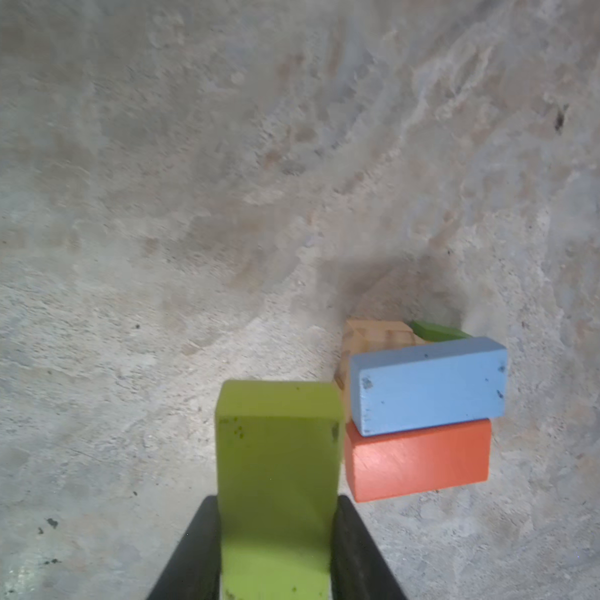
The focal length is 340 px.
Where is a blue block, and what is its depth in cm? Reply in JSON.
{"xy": [435, 384], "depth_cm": 13.5}
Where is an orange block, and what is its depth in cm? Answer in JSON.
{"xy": [428, 459], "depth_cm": 14.4}
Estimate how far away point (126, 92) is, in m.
0.14
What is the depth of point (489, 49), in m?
0.14
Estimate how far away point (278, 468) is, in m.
0.08
